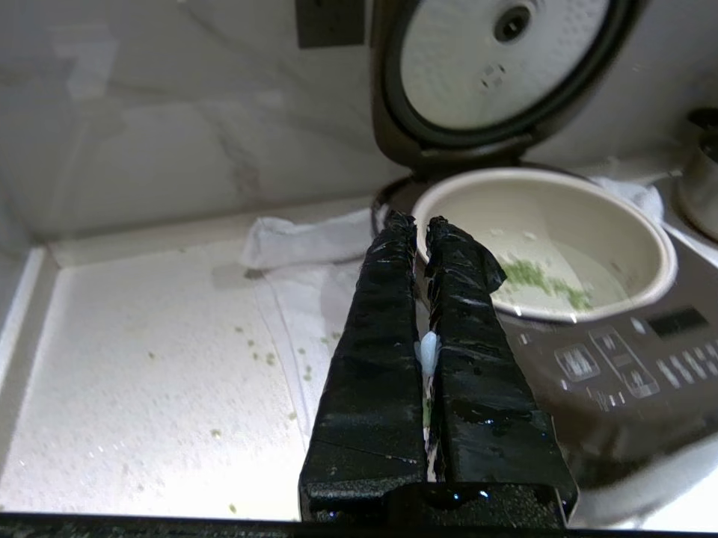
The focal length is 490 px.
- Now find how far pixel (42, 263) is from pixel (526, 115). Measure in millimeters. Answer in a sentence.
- The distance of pixel (526, 115) from pixel (42, 263) is about 617 mm.
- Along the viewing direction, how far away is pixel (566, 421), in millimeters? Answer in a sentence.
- Pixel (566, 421) sits 287 mm from the camera.
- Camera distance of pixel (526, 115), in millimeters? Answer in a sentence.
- The z-distance from the camera to pixel (526, 115) is 524 mm.
